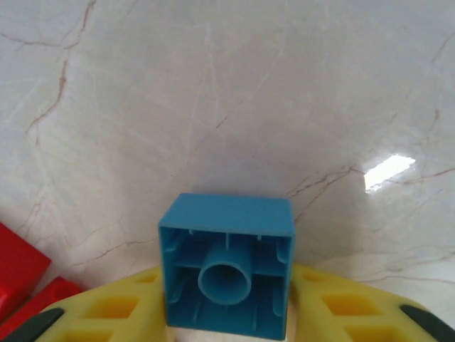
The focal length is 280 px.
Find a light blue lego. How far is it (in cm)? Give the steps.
Pixel: (228, 245)
Edge pixels: (162, 257), (290, 270)
Span in the image = √((290 - 162)² + (270 - 257)²) = 129 px
True span ≈ 3.3 cm
Distance = focal length × true span / span in the image = 280 × 3.3 / 129 = 7.2 cm
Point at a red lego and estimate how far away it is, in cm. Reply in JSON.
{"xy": [24, 263], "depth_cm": 10.2}
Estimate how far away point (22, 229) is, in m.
0.107
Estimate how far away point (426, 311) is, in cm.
6.0
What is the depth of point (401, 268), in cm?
8.4
